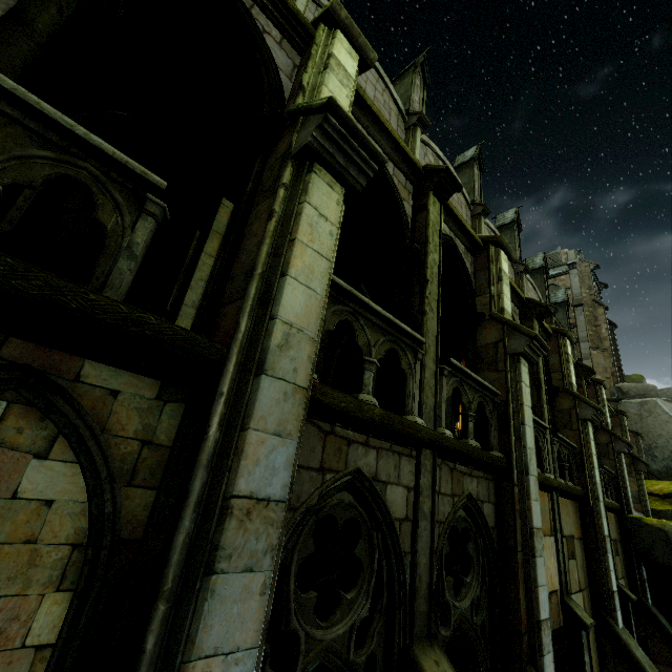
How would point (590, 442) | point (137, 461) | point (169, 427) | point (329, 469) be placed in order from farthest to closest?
1. point (590, 442)
2. point (329, 469)
3. point (169, 427)
4. point (137, 461)

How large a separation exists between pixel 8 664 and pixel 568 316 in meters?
36.2

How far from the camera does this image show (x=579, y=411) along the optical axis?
1097cm

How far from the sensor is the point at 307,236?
10.8 ft

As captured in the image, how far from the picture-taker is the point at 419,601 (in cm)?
415

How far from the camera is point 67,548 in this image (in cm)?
207

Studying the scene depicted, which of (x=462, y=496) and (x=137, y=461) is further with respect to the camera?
(x=462, y=496)

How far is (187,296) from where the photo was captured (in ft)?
18.0

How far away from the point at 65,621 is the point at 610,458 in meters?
18.8

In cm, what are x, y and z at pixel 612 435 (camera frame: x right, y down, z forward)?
(1216, 436, 1477)

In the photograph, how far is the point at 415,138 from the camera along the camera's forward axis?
44.2 ft

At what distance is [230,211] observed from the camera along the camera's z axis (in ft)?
21.0

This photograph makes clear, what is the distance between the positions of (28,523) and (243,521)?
1226 mm

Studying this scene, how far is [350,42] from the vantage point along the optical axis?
5.10 m

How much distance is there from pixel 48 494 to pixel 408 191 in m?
7.11

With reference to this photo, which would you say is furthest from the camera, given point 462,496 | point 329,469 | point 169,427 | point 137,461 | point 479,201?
point 479,201

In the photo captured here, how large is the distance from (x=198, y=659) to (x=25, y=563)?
115cm

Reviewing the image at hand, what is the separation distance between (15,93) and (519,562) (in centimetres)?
828

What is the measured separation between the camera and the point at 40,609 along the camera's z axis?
1.94 metres

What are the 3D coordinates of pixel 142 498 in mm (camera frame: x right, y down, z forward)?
(-1376, 1152, 2387)

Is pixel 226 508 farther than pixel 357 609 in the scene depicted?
No

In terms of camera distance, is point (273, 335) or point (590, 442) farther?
point (590, 442)

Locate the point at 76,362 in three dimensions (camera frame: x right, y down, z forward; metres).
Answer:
(-1.76, 0.18, 2.27)
